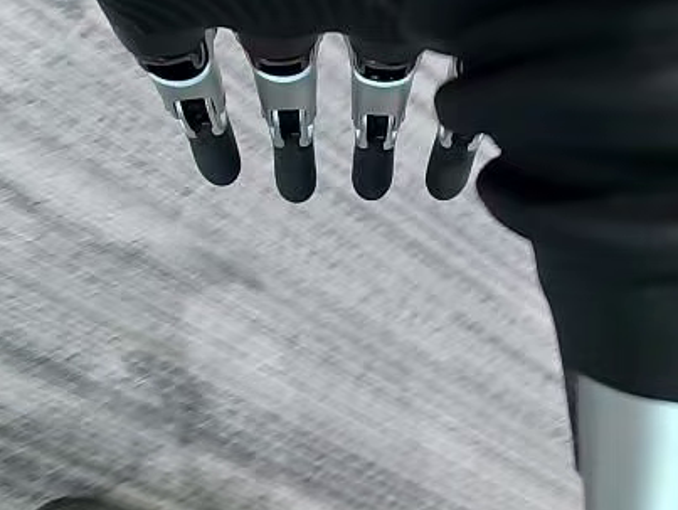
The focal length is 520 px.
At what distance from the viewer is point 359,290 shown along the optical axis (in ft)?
1.355

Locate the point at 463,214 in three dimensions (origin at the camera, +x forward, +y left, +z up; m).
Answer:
(0.467, -0.107, 0.033)

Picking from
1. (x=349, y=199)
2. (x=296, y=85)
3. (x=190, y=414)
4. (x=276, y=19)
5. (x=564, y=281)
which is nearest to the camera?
(x=564, y=281)

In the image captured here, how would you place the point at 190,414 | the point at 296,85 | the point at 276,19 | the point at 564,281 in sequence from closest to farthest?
the point at 564,281
the point at 276,19
the point at 296,85
the point at 190,414

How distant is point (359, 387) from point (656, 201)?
35.6 cm

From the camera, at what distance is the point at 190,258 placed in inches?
14.13

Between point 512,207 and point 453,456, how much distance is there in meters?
0.395

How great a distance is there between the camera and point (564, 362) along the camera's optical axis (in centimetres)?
7.2

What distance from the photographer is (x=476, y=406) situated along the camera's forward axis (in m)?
0.435

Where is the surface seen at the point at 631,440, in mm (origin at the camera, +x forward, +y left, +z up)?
(66, -37, -24)

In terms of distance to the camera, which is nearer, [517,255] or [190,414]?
[190,414]

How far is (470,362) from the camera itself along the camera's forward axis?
0.442 meters

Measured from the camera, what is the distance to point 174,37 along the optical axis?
0.106m

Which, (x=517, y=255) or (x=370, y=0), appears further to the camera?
(x=517, y=255)

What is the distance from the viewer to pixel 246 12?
8.7cm

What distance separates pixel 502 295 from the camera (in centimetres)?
46.9

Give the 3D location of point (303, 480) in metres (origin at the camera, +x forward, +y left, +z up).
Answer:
(0.354, 0.025, -0.159)

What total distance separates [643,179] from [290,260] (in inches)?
13.64

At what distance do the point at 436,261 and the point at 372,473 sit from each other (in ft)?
0.594

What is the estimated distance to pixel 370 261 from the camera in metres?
0.423

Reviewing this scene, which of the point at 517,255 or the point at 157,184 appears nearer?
the point at 157,184

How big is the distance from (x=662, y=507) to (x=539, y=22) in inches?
2.41
